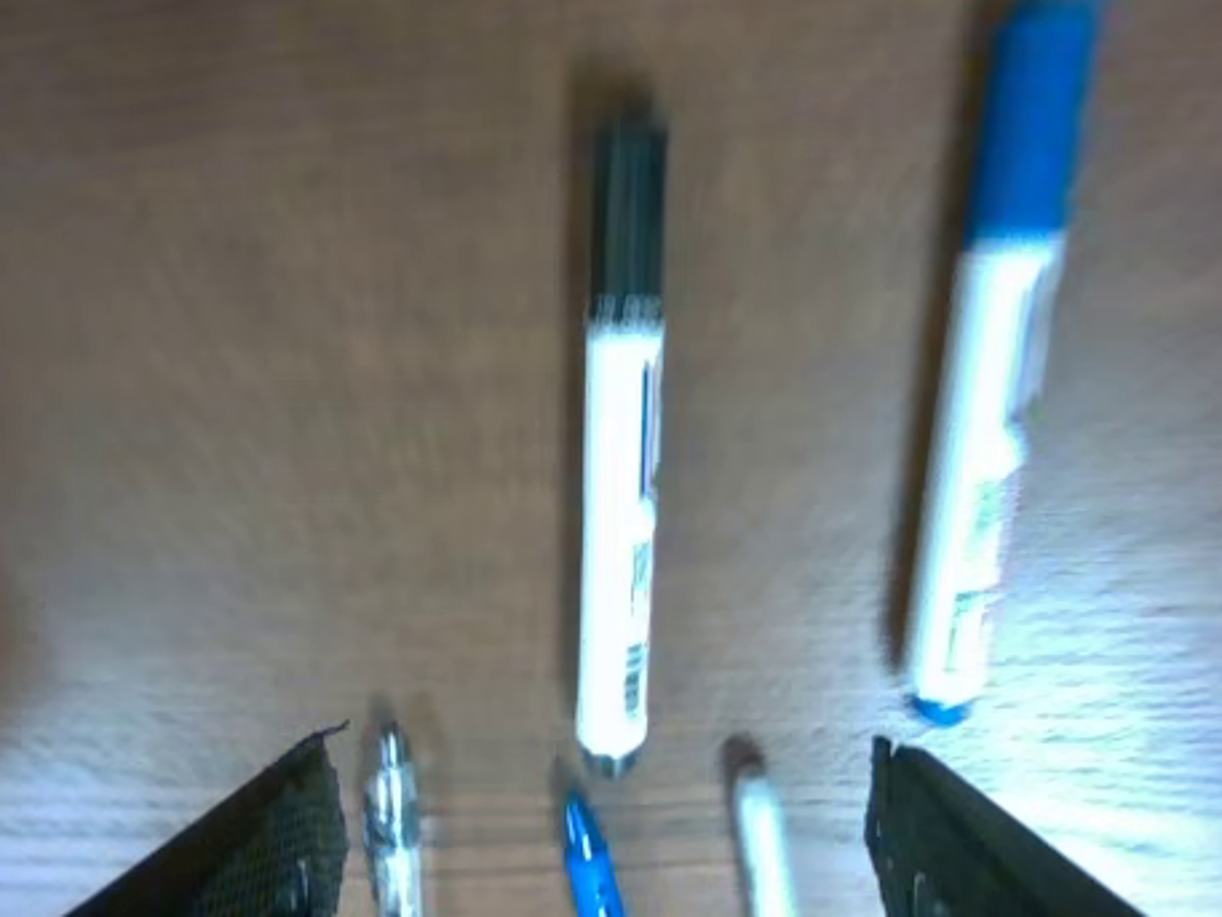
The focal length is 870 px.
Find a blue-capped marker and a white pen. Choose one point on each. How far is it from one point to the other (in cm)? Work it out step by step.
Blue-capped marker: at (1044, 36), depth ≈ 15.5 cm
White pen: at (624, 330), depth ≈ 17.1 cm
Difference in the image plane ≈ 9.1 cm
Depth difference = 17.1 − 15.5 = 1.6 cm
Distance = √(difference in the image plane² + depth difference²) = √(9.1² + 1.6²) = 9.2 cm
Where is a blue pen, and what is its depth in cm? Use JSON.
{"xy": [594, 886], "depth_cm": 22.0}
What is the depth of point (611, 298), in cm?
17.0
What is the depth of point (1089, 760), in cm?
21.0
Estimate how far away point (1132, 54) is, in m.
0.163
